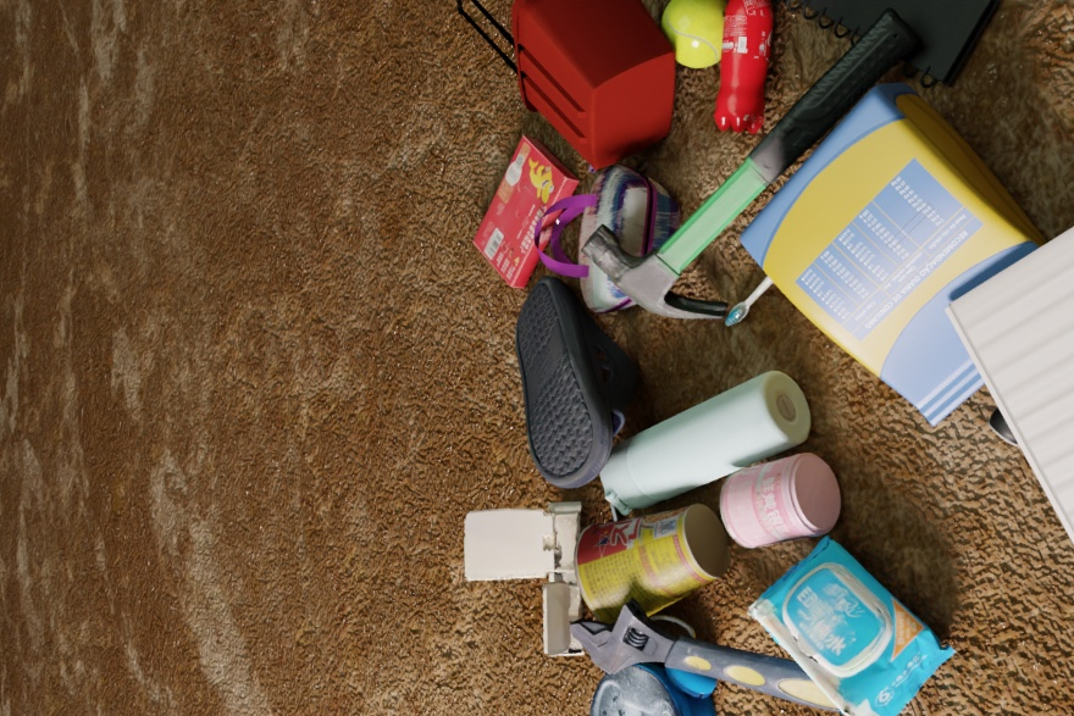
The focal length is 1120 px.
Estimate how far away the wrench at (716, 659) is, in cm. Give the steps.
Edges: (571, 637), (810, 678)
Actual size across the view ≈ 19.9 cm
Apparent size = √((810 − 571)² + (678 − 637)²) = 242 px
Depth = focal length × actual size ÷ apparent size = 1120 × 19.9 ÷ 242 = 92.1 cm
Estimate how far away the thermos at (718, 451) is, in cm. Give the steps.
Edges: (601, 486), (806, 398)
Actual size across the view ≈ 19.2 cm
Apparent size = √((806 − 601)² + (486 − 398)²) = 223 px
Depth = focal length × actual size ÷ apparent size = 1120 × 19.2 ÷ 223 = 96.4 cm
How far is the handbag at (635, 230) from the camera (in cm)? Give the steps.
Edges: (656, 182), (587, 307)
Actual size across the view ≈ 13.7 cm
Apparent size = √((656 − 587)² + (307 − 182)²) = 143 px
Depth = focal length × actual size ÷ apparent size = 1120 × 13.7 ÷ 143 = 107.3 cm
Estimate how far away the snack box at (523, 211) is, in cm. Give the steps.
Edges: (553, 156), (496, 271)
Actual size across the view ≈ 13.4 cm
Apparent size = √((553 − 496)² + (271 − 156)²) = 128 px
Depth = focal length × actual size ÷ apparent size = 1120 × 13.4 ÷ 128 = 117.2 cm
